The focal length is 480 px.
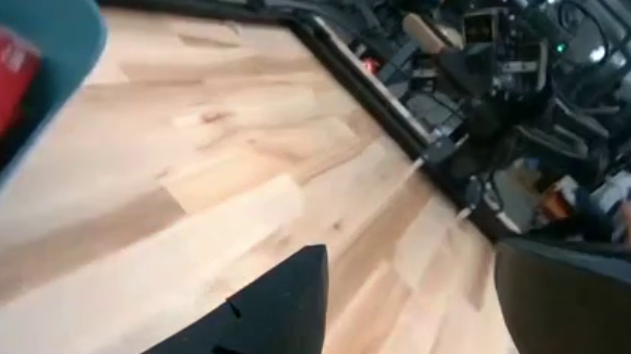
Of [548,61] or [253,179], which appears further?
[548,61]

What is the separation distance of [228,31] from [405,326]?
42.8 centimetres

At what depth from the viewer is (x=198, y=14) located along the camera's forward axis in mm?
599

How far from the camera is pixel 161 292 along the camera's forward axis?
0.977 ft

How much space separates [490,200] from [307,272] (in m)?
0.742

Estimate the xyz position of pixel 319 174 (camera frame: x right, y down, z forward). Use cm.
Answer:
(0.6, -0.2, 53.0)

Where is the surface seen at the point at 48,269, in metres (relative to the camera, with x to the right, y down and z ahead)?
(-0.137, 0.048, 0.263)

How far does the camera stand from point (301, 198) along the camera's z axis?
18.55 inches

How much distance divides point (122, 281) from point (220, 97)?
0.264 metres

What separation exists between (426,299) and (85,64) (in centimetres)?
38.8

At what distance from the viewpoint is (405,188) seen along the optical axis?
66.3cm

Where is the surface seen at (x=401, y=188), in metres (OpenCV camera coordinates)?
(0.119, 0.015, 0.655)

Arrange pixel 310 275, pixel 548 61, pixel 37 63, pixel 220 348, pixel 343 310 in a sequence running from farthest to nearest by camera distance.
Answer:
pixel 548 61, pixel 343 310, pixel 37 63, pixel 310 275, pixel 220 348

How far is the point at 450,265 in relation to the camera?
1.916ft

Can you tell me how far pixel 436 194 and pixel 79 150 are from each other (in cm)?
52.5

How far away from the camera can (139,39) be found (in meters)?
0.483

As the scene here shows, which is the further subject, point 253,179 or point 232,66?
point 232,66

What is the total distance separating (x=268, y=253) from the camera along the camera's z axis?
0.384 metres

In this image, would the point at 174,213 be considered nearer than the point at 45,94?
No

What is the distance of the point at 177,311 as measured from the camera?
0.294 m

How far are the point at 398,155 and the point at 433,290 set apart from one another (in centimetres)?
27.1

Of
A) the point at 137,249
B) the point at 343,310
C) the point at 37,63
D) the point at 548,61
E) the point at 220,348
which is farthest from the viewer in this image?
the point at 548,61

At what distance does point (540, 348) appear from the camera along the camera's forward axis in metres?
0.078
